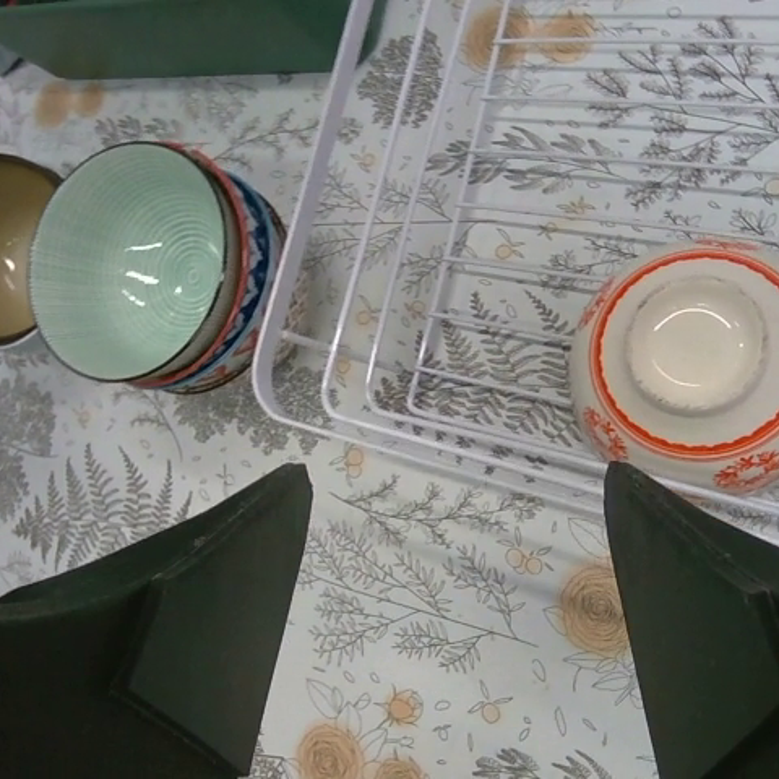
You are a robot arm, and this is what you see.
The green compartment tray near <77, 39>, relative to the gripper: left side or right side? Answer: left
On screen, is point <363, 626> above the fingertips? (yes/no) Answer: no
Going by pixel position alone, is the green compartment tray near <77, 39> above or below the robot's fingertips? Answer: above
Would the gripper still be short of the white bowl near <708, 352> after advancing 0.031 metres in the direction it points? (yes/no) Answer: yes
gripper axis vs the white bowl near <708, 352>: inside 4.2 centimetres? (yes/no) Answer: no
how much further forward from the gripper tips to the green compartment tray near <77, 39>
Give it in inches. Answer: 13.9 inches
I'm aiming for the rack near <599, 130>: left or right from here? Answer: right
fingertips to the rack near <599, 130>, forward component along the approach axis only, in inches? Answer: 9.4 inches
